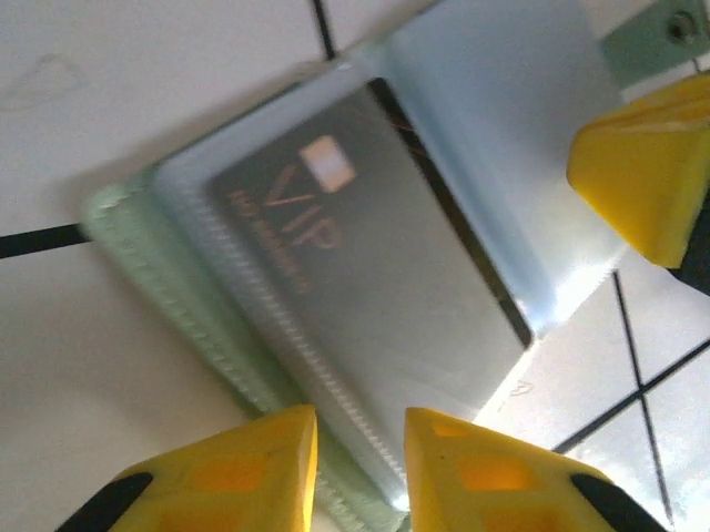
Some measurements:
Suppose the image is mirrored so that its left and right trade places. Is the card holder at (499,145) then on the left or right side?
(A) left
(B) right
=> A
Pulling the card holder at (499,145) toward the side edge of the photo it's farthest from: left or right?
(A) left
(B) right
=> A
